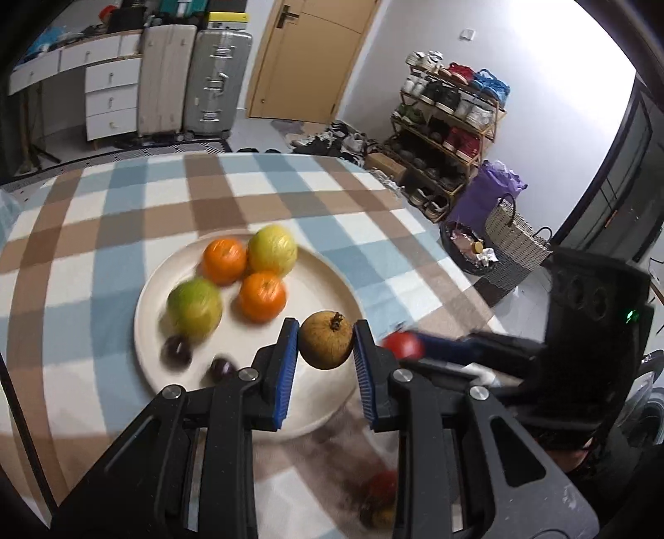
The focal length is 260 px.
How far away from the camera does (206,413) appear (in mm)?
66

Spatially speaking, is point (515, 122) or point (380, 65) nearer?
point (515, 122)

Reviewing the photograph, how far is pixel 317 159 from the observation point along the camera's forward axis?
0.51 m

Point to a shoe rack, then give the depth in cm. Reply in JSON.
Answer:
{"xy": [447, 125], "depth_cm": 132.5}

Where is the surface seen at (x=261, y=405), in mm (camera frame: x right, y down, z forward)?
(-21, 48, 73)

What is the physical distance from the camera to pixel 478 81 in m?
0.99

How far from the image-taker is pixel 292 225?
1.090 ft

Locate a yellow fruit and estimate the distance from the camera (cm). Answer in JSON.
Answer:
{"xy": [272, 250], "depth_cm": 22.4}

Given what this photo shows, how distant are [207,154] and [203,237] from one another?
25.2 cm

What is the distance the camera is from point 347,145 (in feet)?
6.29

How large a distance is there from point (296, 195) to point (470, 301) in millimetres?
315

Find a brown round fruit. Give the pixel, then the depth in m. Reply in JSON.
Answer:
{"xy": [326, 340], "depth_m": 0.110}

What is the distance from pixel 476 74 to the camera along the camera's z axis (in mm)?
1018

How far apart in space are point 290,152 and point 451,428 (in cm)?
171.8

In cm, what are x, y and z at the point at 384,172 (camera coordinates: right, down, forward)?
(36.6, -54.3, 149.1)

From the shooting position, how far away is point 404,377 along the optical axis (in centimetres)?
7.9

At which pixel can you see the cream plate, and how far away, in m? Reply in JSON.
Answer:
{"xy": [324, 270], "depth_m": 0.261}

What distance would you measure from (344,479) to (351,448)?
28mm

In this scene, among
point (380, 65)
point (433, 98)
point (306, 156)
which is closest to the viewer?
point (306, 156)

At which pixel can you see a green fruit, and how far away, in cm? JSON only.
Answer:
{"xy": [194, 305], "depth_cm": 15.7}

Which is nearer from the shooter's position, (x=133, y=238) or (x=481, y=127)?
(x=133, y=238)

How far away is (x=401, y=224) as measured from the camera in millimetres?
426
